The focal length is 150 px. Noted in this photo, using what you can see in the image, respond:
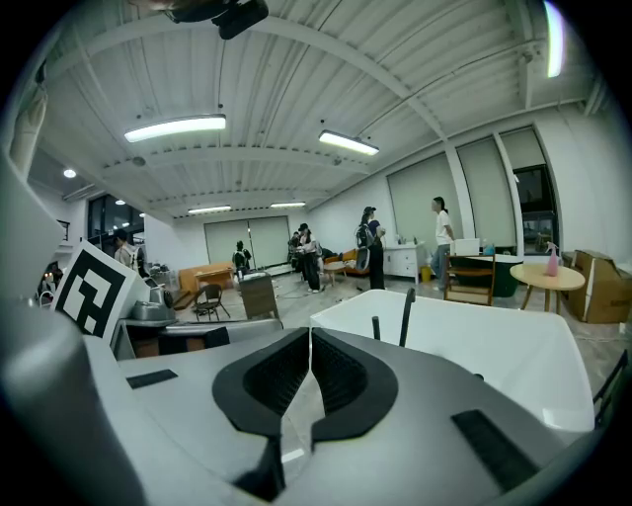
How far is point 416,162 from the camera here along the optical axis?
2590 mm

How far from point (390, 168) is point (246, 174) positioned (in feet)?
10.948

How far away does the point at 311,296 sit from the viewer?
2961 millimetres

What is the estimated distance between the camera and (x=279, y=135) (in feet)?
6.303

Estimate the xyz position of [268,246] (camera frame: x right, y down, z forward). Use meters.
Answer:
(-1.686, -0.265, 5.223)

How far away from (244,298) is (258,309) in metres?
0.256

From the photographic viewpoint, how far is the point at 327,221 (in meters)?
5.410

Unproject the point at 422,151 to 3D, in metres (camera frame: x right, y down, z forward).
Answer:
(2.228, -2.130, 2.354)

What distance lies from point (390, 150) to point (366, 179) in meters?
1.146

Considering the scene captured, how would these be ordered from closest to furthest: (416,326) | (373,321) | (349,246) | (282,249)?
(373,321) → (416,326) → (349,246) → (282,249)

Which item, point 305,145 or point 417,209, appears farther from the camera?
point 417,209

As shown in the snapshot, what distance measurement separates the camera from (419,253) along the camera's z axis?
2586 mm

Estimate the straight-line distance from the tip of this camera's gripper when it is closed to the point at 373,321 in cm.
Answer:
53.8

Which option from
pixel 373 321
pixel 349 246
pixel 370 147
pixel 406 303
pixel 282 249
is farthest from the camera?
pixel 282 249

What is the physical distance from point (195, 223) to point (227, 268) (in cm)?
196.1

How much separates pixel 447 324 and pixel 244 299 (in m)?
2.165

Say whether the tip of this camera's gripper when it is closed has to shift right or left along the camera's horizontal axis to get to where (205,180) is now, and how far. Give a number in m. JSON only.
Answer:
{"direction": "left", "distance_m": 2.339}

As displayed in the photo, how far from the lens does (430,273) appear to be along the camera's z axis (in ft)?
8.307

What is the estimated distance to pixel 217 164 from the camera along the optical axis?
7.328 feet

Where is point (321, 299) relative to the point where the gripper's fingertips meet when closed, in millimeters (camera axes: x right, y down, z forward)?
(126, 810, 2626)

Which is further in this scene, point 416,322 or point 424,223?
point 424,223

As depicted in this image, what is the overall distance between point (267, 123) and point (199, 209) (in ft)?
9.941

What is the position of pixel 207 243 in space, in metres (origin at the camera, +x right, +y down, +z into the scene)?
(-3.720, -0.360, 4.541)

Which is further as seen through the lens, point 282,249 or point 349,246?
point 282,249

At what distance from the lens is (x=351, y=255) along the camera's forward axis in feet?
14.327

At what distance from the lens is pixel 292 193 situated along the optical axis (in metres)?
4.235

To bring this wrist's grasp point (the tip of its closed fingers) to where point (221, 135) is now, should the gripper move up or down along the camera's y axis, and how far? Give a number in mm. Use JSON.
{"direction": "up", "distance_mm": 1737}
